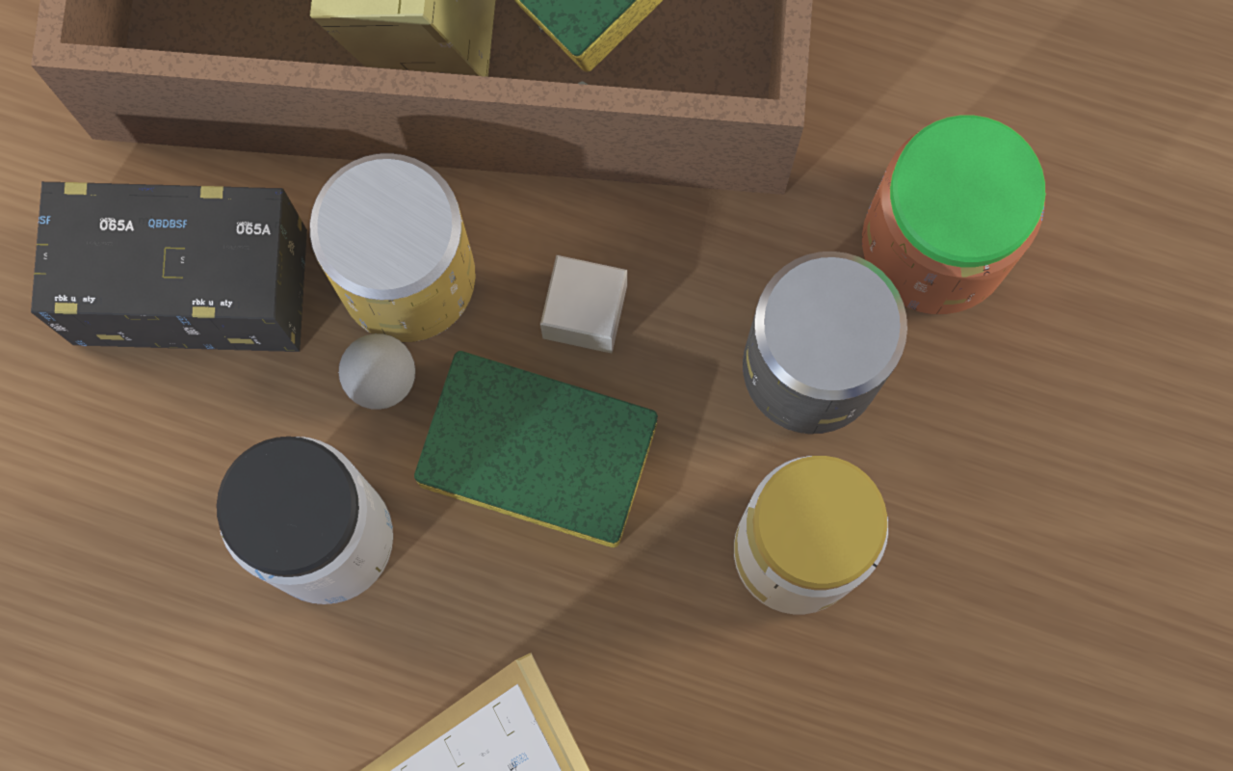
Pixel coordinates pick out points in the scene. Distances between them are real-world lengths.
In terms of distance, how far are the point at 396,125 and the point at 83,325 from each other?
0.190 m

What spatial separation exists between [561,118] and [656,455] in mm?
191

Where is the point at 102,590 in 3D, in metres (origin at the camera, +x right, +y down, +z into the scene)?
(-0.270, 0.108, 1.080)

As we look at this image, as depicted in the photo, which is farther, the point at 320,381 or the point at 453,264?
the point at 320,381

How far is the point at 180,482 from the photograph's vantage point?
3.579ft

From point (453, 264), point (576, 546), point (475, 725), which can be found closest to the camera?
point (475, 725)

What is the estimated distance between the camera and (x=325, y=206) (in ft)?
3.296

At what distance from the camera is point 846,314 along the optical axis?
99.5cm

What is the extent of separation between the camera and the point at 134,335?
1.074m

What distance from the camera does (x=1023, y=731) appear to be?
3.498ft

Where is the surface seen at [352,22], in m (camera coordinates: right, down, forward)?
(-0.134, -0.183, 1.037)

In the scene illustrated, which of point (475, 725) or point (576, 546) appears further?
point (576, 546)

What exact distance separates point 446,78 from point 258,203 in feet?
0.383

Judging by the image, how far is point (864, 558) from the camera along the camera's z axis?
3.114ft

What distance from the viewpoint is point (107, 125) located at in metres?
1.098

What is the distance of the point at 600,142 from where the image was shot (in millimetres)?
1054

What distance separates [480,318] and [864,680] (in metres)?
0.280
